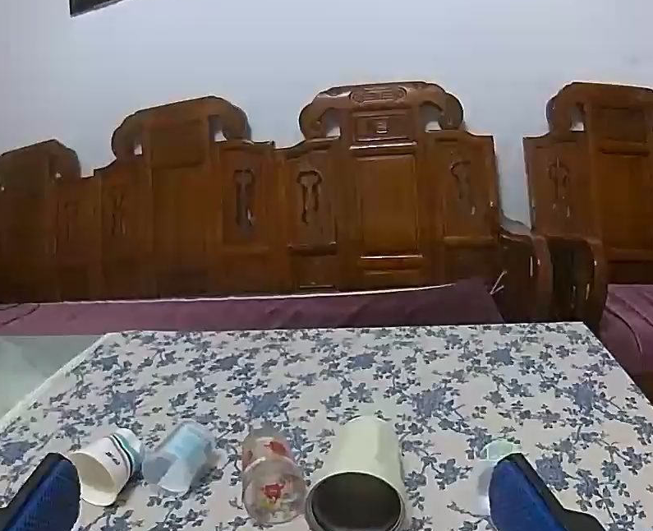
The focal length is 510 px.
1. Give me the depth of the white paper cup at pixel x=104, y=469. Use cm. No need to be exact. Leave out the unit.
47
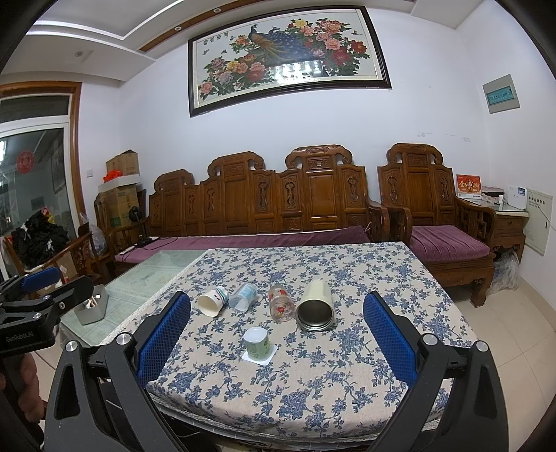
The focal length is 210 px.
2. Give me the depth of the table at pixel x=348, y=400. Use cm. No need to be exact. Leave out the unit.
27
